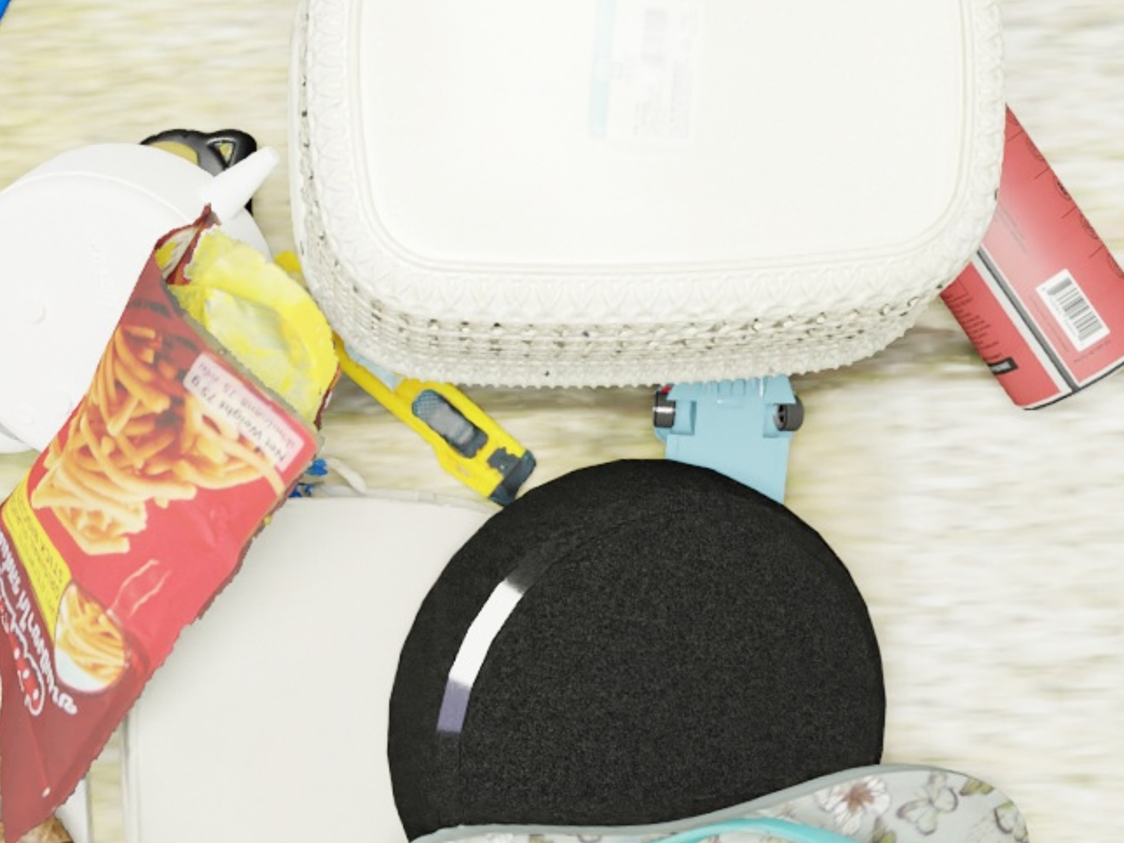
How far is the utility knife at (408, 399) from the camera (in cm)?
67.7
